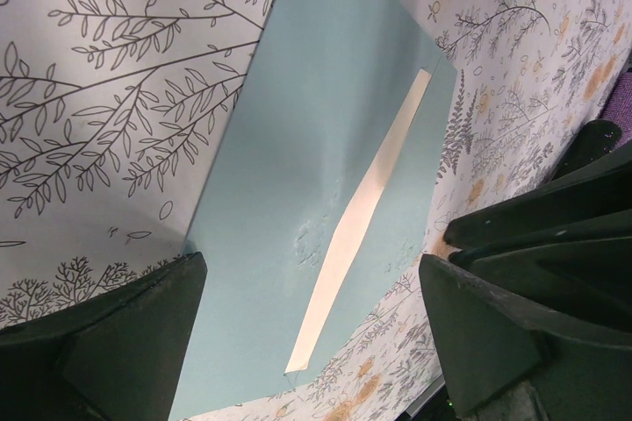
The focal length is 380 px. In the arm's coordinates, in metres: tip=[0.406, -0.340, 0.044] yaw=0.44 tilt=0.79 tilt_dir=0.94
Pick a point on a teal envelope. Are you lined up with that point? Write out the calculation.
Teal envelope: at (345, 50)
Where the gripper would land, going straight down: (261, 230)
Error right in the picture ≈ 0.047 m
Error up in the picture ≈ 0.072 m
Picture right, in the arm's axes = (cos(yaw), sin(yaw)) = (cos(0.44), sin(0.44)) = (0.905, 0.426)
Picture up, in the arm's axes = (-sin(yaw), cos(yaw)) = (-0.426, 0.905)
Move = error right * picture right + error up * picture up = 0.047 * (0.905, 0.426) + 0.072 * (-0.426, 0.905) = (0.012, 0.085) m
New position = tip + move = (0.406, -0.340) + (0.012, 0.085) = (0.418, -0.255) m
Distance to move = sqrt(0.012^2 + 0.085^2) = 0.086 m
Lined up (within 0.02 m)? 0.086 >= 0.02, so no
